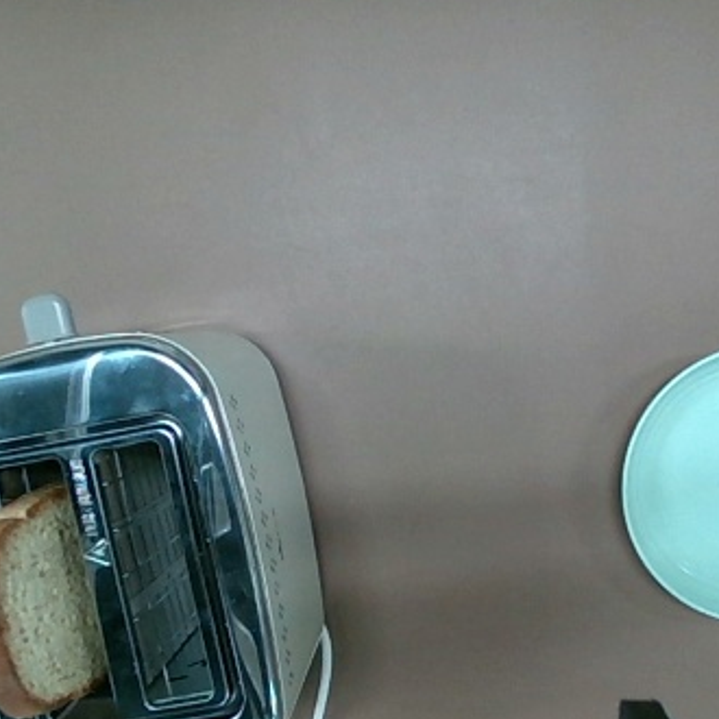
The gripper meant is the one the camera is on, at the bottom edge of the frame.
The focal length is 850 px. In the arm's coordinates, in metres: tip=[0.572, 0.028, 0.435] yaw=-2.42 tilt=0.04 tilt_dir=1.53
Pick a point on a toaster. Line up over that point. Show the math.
Toaster: at (138, 561)
Where the gripper would land: (428, 410)
Error right in the picture ≈ -0.152 m
Error up in the picture ≈ -0.056 m
Picture right, in the arm's axes = (cos(yaw), sin(yaw)) = (cos(-2.42), sin(-2.42)) = (-0.751, -0.661)
Picture up, in the arm's axes = (-sin(yaw), cos(yaw)) = (0.661, -0.751)
Move = error right × picture right + error up × picture up = -0.152 × (-0.751, -0.661) + (-0.056) × (0.661, -0.751) = (0.077, 0.143) m
Target = tip + move = (0.572, 0.028) + (0.077, 0.143) = (0.649, 0.171) m
Length of the move = √(0.077² + 0.143²) = 0.162 m
Already lined up (within 0.02 m)? 0.162 ≥ 0.02, so no
